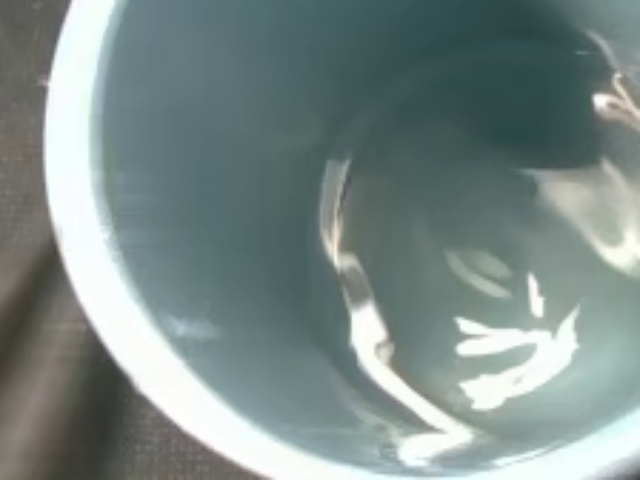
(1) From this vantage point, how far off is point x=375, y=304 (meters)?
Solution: Approximately 0.150 meters
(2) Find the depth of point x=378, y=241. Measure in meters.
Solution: Approximately 0.152 meters
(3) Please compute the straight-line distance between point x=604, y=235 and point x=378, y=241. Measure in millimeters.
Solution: Approximately 36 millimeters
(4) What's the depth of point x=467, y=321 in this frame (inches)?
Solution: Approximately 5.8 inches
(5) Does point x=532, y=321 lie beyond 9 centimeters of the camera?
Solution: Yep
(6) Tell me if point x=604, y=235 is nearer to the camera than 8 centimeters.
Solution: Nope
